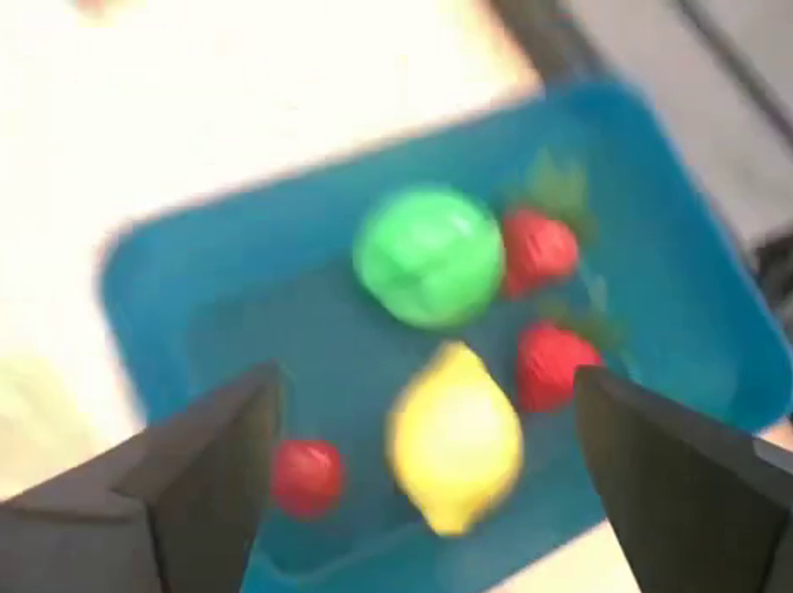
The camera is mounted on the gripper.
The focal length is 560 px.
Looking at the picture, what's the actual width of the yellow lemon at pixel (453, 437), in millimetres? 45 mm.
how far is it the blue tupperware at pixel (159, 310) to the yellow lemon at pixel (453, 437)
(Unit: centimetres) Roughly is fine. 11 cm.
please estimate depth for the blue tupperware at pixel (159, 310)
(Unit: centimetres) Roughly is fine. 19 cm.
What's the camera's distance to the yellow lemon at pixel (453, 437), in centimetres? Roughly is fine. 17 cm.
